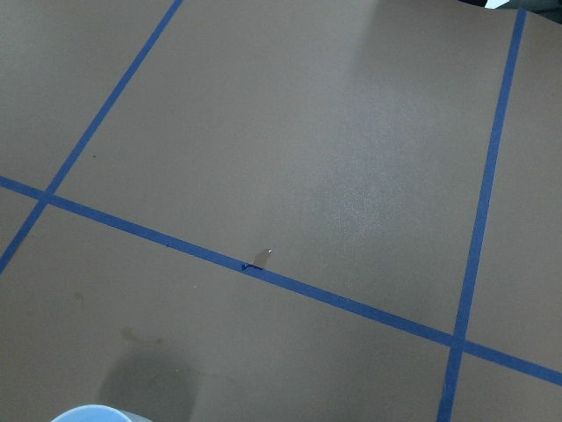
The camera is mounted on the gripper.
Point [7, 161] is 0.0 inches above the table.
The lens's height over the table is 13.9 inches.
